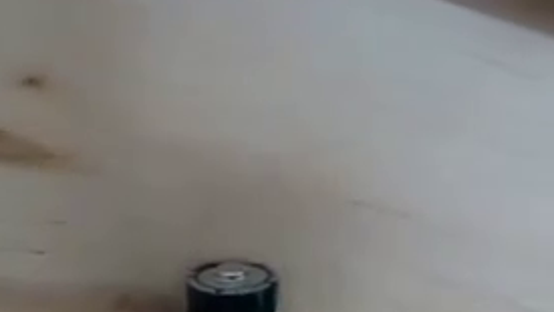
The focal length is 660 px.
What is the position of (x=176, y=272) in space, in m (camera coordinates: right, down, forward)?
(-0.016, 0.019, 0.103)

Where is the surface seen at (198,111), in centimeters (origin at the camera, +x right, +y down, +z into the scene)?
(-1.2, -0.7, 10.0)

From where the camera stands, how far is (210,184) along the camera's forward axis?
0.10 metres

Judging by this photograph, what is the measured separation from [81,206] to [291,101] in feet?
0.12

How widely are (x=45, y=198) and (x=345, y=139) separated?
0.05 meters

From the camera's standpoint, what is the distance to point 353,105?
0.359ft

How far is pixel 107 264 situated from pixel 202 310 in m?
0.02

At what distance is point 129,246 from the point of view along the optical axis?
0.10 m

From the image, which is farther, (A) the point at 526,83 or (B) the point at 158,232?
(A) the point at 526,83

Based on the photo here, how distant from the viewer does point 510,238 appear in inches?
4.99

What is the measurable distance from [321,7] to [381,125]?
22 mm

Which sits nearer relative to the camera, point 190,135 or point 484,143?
point 190,135

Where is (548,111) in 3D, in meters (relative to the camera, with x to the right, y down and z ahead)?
(0.046, -0.007, 0.124)

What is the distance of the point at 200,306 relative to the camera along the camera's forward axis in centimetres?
9.5

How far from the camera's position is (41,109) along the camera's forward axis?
9.1cm

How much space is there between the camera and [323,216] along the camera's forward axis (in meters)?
0.11

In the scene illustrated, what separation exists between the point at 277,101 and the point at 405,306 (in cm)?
4.6

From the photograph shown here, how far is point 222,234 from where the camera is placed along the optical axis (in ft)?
0.34

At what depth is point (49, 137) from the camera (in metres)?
0.09

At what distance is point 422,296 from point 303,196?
0.104ft

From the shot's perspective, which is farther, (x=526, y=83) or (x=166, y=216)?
(x=526, y=83)
